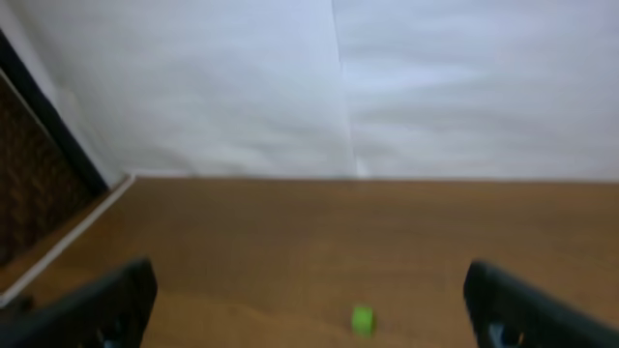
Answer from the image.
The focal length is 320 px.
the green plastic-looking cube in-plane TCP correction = Right 7 cm, down 31 cm.
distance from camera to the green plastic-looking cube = 45 cm.
